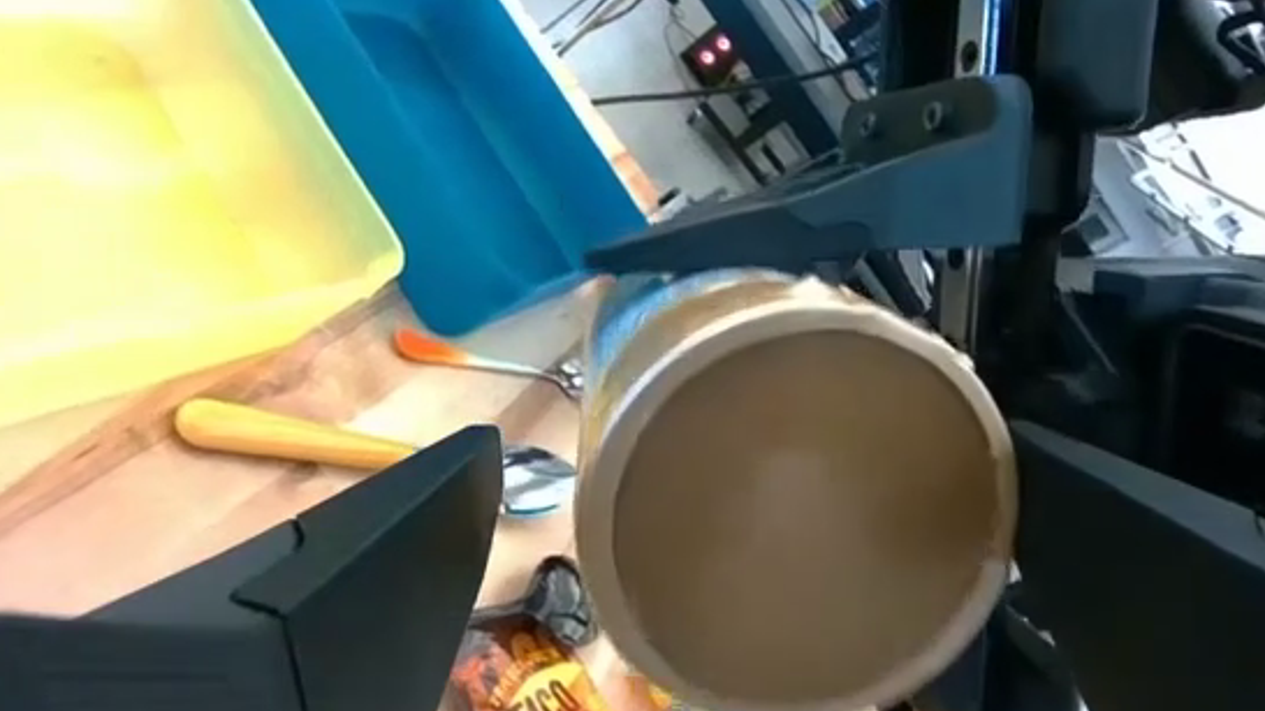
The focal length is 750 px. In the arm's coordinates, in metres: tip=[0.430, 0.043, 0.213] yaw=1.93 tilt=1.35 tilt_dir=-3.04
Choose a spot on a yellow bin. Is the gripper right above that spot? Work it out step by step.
Yellow bin: at (158, 230)
Where the gripper would land: (747, 453)
Offset right in the image ≈ -0.088 m
Offset up in the image ≈ 0.191 m
Image right, in the arm's axes = (cos(yaw), sin(yaw)) = (cos(1.93), sin(1.93)) = (-0.352, 0.936)
Image up, in the arm's axes = (-sin(yaw), cos(yaw)) = (-0.936, -0.352)
Move = offset right × image right + offset up × image up = -0.088 × (-0.352, 0.936) + 0.191 × (-0.936, -0.352) = (-0.148, -0.150) m
New position = tip + move = (0.430, 0.043) + (-0.148, -0.150) = (0.282, -0.107) m
Distance to move = √((-0.148)² + (-0.150)²) = 0.211 m
Lined up (within 0.02 m)? 0.211 ≥ 0.02, so no
